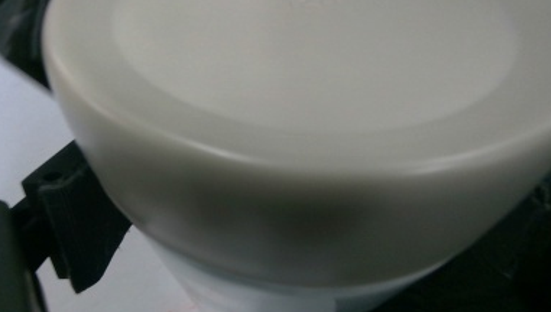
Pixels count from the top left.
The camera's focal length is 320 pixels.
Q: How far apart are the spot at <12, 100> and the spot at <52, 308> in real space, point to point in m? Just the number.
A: 0.207
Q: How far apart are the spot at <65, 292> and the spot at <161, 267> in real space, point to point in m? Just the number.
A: 0.059
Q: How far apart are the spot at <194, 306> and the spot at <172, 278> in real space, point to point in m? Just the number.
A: 0.025
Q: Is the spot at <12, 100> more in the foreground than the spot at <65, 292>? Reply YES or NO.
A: NO
